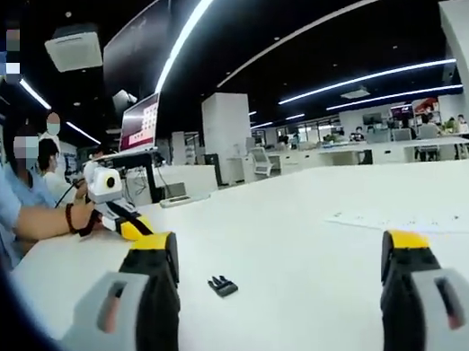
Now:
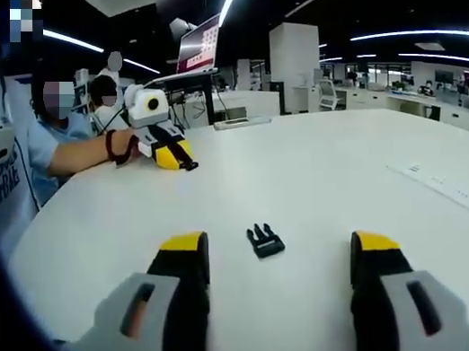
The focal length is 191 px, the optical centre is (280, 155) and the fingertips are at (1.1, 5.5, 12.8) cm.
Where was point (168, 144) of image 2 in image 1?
[129, 219]
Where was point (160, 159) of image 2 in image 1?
[125, 232]
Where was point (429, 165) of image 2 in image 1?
[366, 207]
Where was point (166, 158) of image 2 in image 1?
[131, 231]
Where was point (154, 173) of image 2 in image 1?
[120, 245]
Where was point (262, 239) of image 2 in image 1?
[220, 285]
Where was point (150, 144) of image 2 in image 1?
[114, 218]
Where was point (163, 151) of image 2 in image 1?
[128, 225]
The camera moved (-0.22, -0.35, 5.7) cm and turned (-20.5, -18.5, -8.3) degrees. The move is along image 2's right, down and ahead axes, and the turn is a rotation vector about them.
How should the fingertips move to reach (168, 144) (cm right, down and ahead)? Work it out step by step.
Match in image 1: (129, 219)
Lens distortion: too large to triangulate
Depth ≈ 26.8 cm
Right of the camera ≈ -17.9 cm
Down from the camera ≈ -1.8 cm
From the fingertips = (right, down, depth) - fingertips = (-17.9, -1.8, 26.8) - (1.1, 5.5, 12.8) = (-19.0, -7.3, 14.0) cm
Between the fingers? no
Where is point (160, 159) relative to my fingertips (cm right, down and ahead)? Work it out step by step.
Match in image 1: (125, 232)
Lens distortion: too large to triangulate
Depth ≈ 25.4 cm
Right of the camera ≈ -18.6 cm
Down from the camera ≈ 0.6 cm
From the fingertips = (right, down, depth) - fingertips = (-18.6, 0.6, 25.4) - (1.1, 5.5, 12.8) = (-19.7, -4.9, 12.6) cm
Between the fingers? no
